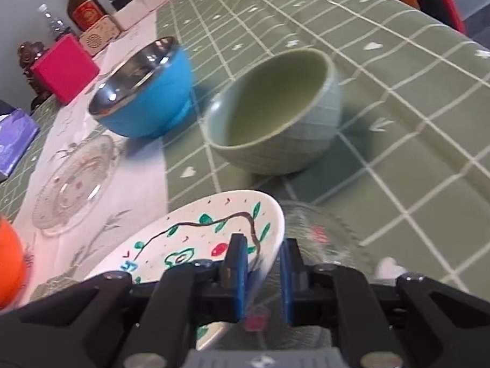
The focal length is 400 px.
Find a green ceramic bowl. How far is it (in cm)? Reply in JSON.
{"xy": [260, 108], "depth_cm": 31.5}
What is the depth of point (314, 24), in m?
0.43
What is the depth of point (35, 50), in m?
1.03
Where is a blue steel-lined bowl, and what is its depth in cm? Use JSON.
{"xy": [143, 98], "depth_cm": 38.9}
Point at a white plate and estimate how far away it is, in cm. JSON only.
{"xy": [194, 231], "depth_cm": 19.3}
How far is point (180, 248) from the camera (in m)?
0.19
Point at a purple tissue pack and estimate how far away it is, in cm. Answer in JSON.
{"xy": [9, 139], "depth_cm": 76.1}
